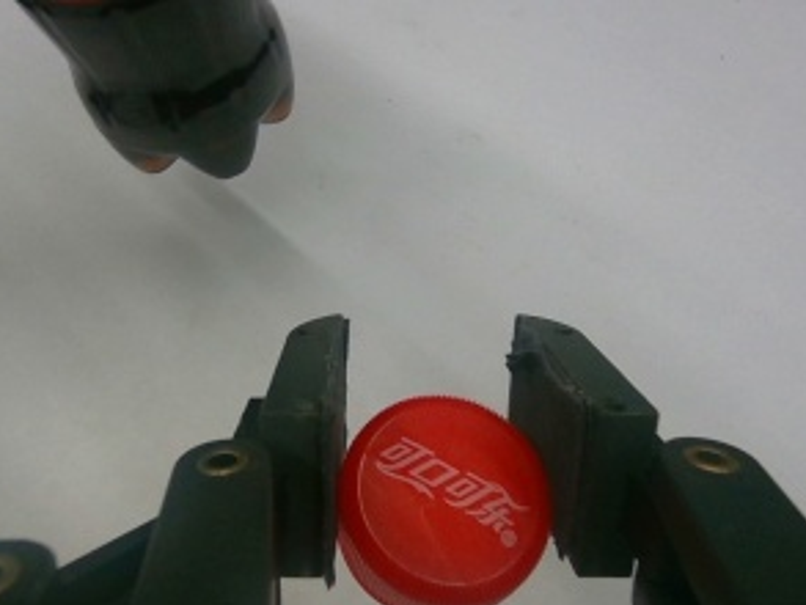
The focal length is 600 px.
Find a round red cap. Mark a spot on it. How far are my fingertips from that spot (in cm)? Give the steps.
Where the fingertips would meet: at (423, 364), depth ≈ 11.2 cm
Round red cap: at (444, 504), depth ≈ 6.9 cm
Ahead = object depth - fingertip depth = 6.9 - 11.2 = -4.3 cm
Right of the fingertips ≈ -0.1 cm
Down from the fingertips ≈ 1.4 cm
Distance = sqrt(ahead^2 + right^2 + down^2) = sqrt((-4.3)^2 + (-0.1)^2 + 1.4^2) = 4.5 cm
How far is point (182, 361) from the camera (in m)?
0.218
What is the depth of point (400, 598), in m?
0.067
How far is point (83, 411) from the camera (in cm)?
21.2
